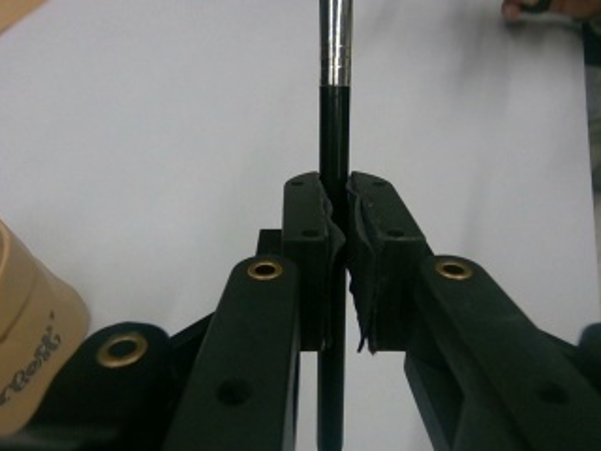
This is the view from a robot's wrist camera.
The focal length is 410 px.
far object the spot at pixel (x=461, y=301) vs the spot at pixel (x=252, y=224): The spot at pixel (x=252, y=224)
distance camera to the spot at pixel (x=175, y=77): 33.7 centimetres
dist the spot at pixel (x=374, y=113) to the spot at pixel (x=461, y=301): 26.8 centimetres
farthest of the spot at pixel (x=181, y=85) and the spot at pixel (x=113, y=196): The spot at pixel (x=181, y=85)
